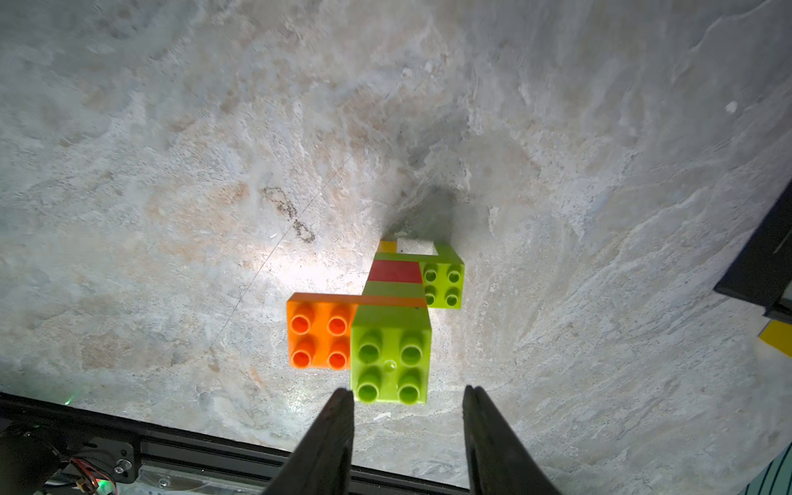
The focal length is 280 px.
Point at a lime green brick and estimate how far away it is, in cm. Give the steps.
Pixel: (392, 331)
Edges: (350, 352), (430, 356)
Size in pixels = √((430 - 350)² + (356 - 352)²) = 80 px
Real size ≈ 3.4 cm
Depth = focal length · real size / size in pixels = 280 · 3.4 / 80 = 11.9 cm
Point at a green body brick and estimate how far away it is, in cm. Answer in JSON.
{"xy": [441, 267], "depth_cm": 20.3}
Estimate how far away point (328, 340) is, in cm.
14.8
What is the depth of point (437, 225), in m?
0.243
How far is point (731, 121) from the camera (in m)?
0.224
